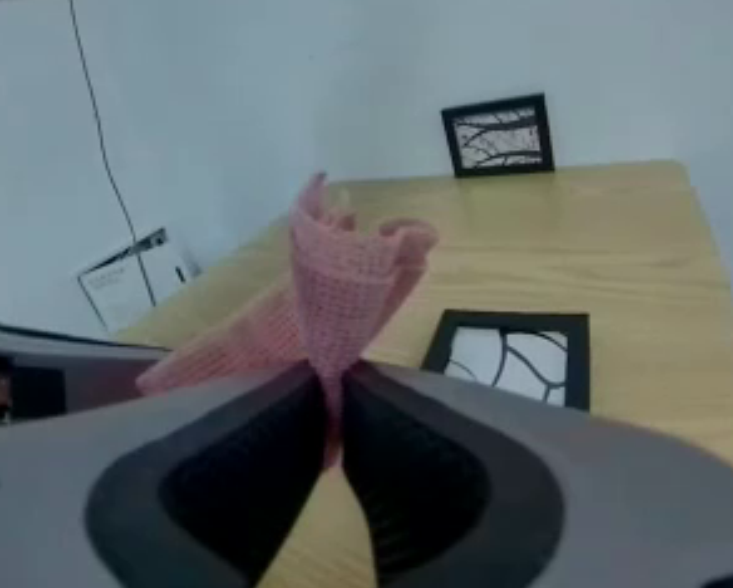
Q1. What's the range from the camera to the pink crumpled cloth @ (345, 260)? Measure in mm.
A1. Roughly 100 mm

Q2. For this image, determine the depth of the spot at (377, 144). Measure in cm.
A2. Roughly 60.0 cm

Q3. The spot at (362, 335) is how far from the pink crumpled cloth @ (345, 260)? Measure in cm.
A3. Roughly 2.2 cm

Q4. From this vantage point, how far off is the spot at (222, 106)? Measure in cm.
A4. Roughly 73.0 cm

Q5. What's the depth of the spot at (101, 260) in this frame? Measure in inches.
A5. Roughly 35.0 in

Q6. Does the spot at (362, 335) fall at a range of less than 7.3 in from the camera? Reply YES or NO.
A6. YES

